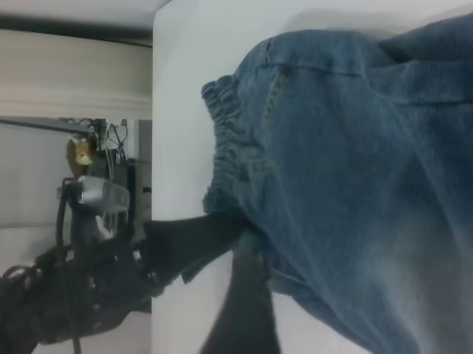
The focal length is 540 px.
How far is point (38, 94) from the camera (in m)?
0.931
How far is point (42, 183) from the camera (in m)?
3.818
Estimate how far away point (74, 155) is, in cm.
311.7
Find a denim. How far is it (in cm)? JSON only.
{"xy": [352, 135], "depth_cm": 34.0}
